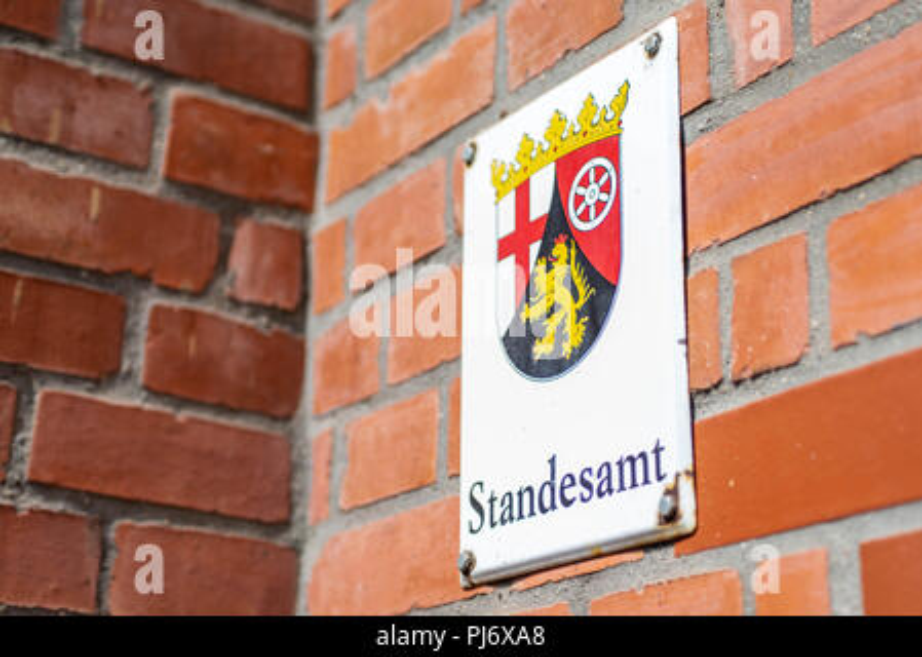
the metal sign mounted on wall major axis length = 0.32 m
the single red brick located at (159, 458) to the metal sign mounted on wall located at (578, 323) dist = 0.38 m
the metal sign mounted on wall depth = 1.38 m
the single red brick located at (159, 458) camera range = 1.59 m
